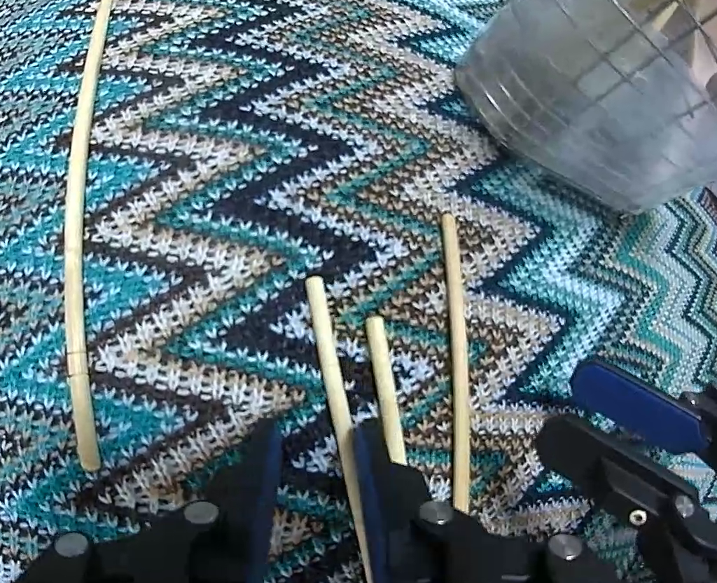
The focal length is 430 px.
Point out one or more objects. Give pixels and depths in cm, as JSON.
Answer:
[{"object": "zigzag knit cloth", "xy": [213, 139], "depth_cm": 13.6}]

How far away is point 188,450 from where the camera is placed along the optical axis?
109 mm

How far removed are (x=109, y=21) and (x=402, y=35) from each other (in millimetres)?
137

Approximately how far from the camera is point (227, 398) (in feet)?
0.384

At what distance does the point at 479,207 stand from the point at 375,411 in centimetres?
9.2

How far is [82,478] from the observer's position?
0.313 ft

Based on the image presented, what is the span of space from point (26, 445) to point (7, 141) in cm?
10.6

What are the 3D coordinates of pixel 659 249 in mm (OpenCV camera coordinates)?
(189, -29, 220)

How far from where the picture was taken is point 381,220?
0.494ft

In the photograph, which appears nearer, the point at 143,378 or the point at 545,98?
the point at 143,378

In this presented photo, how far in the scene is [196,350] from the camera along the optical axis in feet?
0.385

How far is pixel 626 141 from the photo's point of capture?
0.154m

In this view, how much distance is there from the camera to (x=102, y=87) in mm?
127

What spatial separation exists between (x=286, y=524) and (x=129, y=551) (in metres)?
0.060

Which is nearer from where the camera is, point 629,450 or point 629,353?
point 629,450

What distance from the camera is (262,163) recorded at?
140 millimetres

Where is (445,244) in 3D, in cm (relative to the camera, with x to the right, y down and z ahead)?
(3.2, -1.7, 15.5)

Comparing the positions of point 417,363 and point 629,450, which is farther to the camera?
point 417,363
